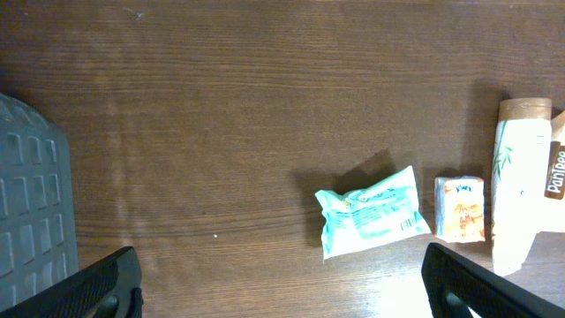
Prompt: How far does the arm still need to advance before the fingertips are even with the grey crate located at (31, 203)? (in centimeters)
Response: 11.6 centimeters

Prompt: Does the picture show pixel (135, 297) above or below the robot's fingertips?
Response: Below

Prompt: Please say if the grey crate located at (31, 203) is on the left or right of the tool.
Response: Left

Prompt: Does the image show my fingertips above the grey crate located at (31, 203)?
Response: No

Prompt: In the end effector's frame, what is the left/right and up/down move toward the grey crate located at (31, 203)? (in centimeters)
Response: Left 20.0 centimeters; down 5.8 centimeters

